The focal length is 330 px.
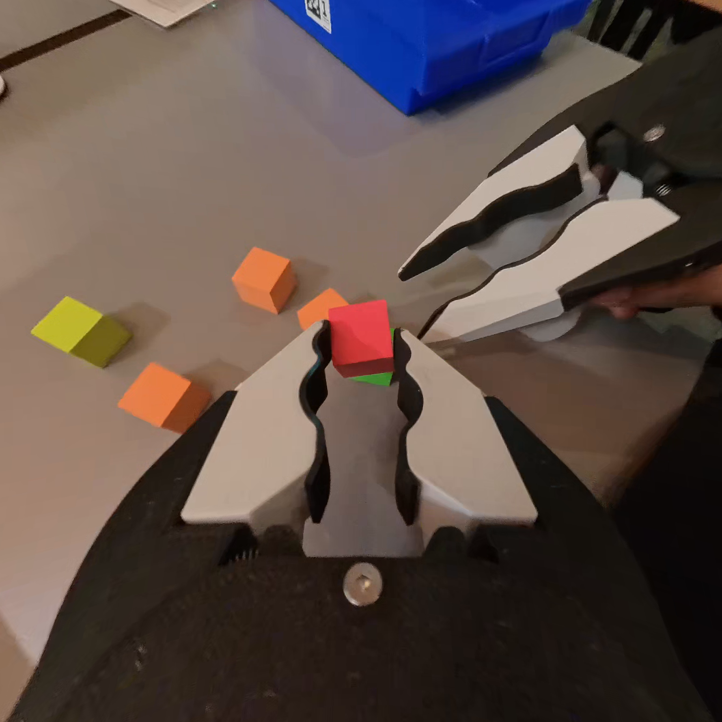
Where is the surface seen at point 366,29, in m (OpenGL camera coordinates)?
(0.005, 0.265, -0.262)

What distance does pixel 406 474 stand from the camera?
75mm

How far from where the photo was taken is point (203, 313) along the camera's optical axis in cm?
21.1

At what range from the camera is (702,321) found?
0.707 feet

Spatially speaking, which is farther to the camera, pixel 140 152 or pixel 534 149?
pixel 140 152

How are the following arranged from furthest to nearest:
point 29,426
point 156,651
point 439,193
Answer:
1. point 439,193
2. point 29,426
3. point 156,651

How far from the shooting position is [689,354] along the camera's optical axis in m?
0.21

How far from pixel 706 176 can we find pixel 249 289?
20.1 centimetres

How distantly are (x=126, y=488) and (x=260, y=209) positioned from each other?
0.650 feet

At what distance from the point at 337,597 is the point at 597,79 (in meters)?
0.47

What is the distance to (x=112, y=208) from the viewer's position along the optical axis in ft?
0.79

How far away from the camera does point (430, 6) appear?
1.161ft

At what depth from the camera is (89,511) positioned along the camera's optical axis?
167 mm

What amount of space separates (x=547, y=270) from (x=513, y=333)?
0.09 m

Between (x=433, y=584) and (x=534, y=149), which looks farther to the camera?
(x=534, y=149)

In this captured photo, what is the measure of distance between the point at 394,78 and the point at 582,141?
0.20 meters

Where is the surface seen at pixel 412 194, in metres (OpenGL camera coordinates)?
(0.041, 0.130, -0.254)

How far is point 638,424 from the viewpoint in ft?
0.62

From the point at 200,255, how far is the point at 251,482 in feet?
0.67

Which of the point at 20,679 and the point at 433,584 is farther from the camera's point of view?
the point at 20,679

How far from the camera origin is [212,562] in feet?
0.19

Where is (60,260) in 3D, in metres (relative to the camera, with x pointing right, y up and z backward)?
(-0.200, 0.067, -0.223)

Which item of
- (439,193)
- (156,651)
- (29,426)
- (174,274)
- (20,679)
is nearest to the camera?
(156,651)
